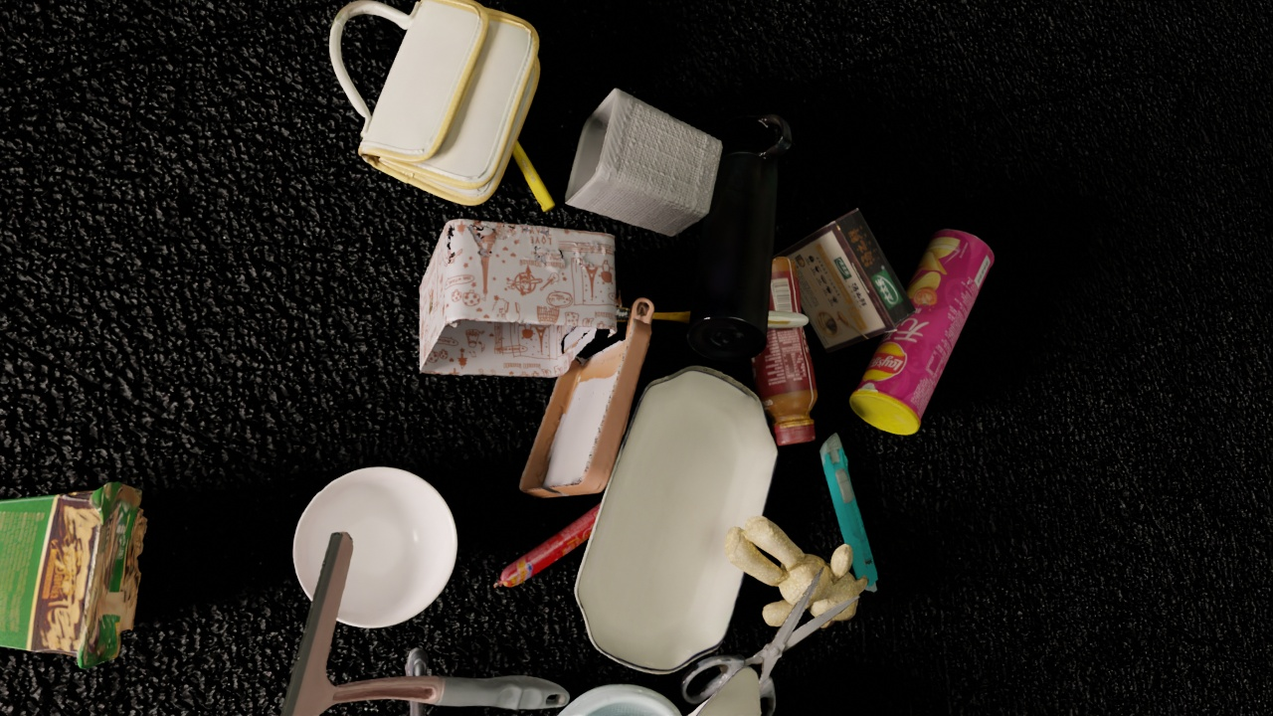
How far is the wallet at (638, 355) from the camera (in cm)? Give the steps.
Opposite edges: (642, 297), (624, 433)
Physical size across the view ≈ 11.7 cm
Size in pixels = √((642 − 624)² + (433 − 297)²) = 137 px
Focal length ≈ 910 px
Distance from the camera = focal length × physical size ÷ size in pixels = 910 × 11.7 ÷ 137 = 77.7 cm
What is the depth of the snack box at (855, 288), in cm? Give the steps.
Opposite edges: (819, 228), (879, 335)
Physical size across the view ≈ 11.6 cm
Size in pixels = √((879 − 819)² + (335 − 228)²) = 123 px
Distance from the camera = focal length × physical size ÷ size in pixels = 910 × 11.6 ÷ 123 = 85.8 cm
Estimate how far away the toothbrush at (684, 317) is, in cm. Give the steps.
Opposite edges: (615, 316), (809, 321)
Physical size across the view ≈ 17.7 cm
Size in pixels = √((809 − 615)² + (321 − 316)²) = 194 px
Distance from the camera = focal length × physical size ÷ size in pixels = 910 × 17.7 ÷ 194 = 83.0 cm
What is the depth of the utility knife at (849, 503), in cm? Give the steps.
Opposite edges: (828, 437), (869, 591)
Physical size across the view ≈ 15.5 cm
Size in pixels = √((869 − 828)² + (591 − 437)²) = 159 px
Distance from the camera = focal length × physical size ÷ size in pixels = 910 × 15.5 ÷ 159 = 88.7 cm
